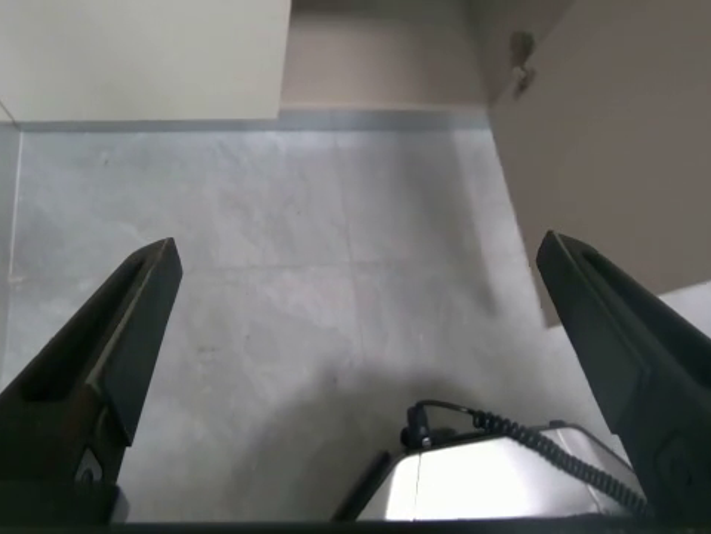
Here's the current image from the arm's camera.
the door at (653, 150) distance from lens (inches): 23.1
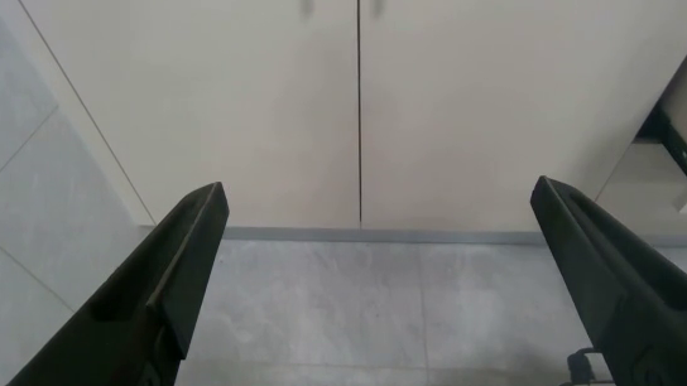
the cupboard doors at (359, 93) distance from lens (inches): 21.8
